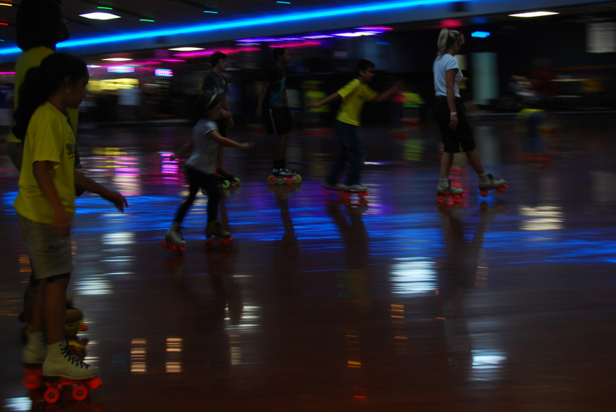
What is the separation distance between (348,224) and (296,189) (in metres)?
2.12

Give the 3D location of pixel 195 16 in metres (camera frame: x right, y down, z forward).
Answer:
(-4.01, -6.74, 25.19)

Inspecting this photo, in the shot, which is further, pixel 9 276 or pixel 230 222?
pixel 230 222

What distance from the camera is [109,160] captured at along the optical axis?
11.8 meters

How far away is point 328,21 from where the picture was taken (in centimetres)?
2387

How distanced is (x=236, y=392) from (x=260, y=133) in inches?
673

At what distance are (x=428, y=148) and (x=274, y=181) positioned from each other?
485cm

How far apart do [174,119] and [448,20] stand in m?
10.7

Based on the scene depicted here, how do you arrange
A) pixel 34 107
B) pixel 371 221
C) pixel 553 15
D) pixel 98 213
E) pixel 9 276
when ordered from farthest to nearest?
pixel 553 15
pixel 98 213
pixel 371 221
pixel 9 276
pixel 34 107

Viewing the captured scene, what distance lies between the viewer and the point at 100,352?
2913 mm

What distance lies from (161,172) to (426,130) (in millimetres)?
9450

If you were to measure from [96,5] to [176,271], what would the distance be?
72.6 feet

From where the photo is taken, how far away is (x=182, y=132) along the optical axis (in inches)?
807

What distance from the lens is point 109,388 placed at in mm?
2561

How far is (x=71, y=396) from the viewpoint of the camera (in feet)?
8.28

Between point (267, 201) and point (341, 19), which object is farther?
point (341, 19)

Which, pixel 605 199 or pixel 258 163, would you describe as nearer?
pixel 605 199

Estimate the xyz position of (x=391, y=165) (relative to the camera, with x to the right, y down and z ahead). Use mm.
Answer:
(1133, -557, 9532)

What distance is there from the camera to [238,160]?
1119 cm

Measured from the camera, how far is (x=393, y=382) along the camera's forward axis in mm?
2436

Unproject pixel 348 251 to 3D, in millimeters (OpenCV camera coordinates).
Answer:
(260, 288, 4469)

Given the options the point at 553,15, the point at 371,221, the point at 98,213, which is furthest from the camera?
the point at 553,15

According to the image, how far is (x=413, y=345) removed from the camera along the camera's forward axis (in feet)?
9.09
